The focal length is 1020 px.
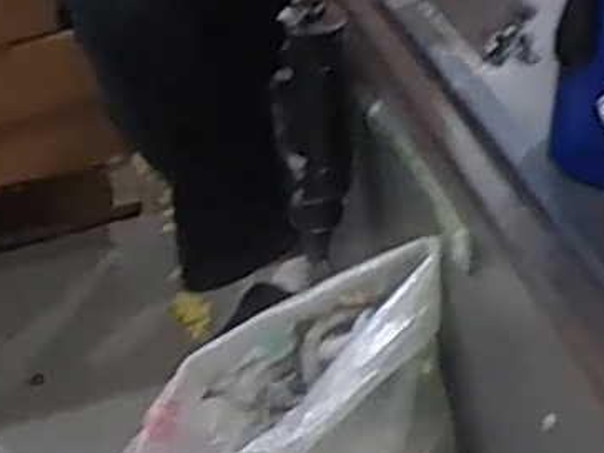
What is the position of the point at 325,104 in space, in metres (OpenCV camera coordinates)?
(0.017, -0.085, 0.713)

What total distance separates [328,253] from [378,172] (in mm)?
82

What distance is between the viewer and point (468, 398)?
681 millimetres

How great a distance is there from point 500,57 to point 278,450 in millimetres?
292

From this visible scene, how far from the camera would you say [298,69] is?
70.6cm

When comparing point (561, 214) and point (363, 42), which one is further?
point (363, 42)

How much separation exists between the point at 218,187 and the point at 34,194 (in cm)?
50.7

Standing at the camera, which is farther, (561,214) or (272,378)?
(272,378)

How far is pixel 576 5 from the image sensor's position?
487mm

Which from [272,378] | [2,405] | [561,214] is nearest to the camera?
[561,214]

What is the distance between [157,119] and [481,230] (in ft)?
1.402

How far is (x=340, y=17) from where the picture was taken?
2.258 ft

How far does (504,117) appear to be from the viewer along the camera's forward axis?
1.932 feet

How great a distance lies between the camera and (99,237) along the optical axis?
1487mm

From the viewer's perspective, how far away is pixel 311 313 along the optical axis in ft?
2.375

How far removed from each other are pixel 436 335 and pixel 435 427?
6.3cm

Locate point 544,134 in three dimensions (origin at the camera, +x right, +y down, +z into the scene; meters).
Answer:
(0.141, -0.054, 0.581)

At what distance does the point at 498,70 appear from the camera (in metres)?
0.629

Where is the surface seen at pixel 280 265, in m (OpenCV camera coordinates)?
(-0.022, 0.041, 1.062)

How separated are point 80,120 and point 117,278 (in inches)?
8.67

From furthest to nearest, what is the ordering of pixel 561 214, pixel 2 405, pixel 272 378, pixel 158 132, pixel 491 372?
pixel 2 405, pixel 158 132, pixel 272 378, pixel 491 372, pixel 561 214

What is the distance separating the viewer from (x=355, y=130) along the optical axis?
721 mm

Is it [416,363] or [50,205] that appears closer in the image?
[416,363]
